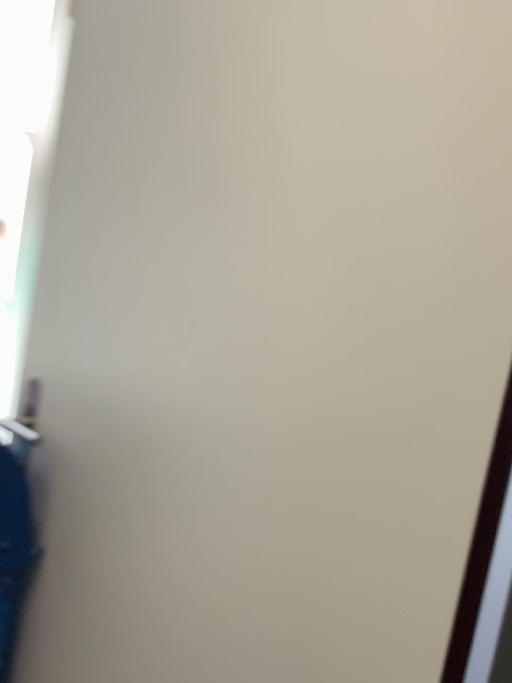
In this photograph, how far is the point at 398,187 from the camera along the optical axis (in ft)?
3.25

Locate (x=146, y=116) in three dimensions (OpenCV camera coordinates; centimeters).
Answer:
(-16, -33, 133)

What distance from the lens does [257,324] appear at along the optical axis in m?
1.13

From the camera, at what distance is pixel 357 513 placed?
1002 mm

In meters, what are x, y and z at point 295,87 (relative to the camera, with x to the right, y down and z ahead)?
(0.05, -0.31, 1.11)

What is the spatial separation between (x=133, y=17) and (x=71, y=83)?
18 centimetres

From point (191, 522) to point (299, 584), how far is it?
21cm

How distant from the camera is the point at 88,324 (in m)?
1.41

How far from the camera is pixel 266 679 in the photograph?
109cm

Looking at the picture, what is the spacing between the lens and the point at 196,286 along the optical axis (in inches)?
48.3

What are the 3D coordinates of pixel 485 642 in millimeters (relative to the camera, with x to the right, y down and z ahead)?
(248, 325, 962)

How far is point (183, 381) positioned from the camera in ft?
4.04

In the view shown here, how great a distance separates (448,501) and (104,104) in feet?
2.78

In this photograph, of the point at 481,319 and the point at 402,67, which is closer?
the point at 481,319

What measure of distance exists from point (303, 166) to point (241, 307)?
7.7 inches

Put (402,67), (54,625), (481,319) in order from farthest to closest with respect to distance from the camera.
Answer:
(54,625) → (402,67) → (481,319)

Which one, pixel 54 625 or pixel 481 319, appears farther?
pixel 54 625

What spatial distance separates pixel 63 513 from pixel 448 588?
0.73 m

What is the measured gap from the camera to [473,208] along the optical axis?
3.02ft

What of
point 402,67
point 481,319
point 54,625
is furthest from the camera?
point 54,625

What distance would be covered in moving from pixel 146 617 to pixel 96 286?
51 centimetres

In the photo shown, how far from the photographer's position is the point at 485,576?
960mm
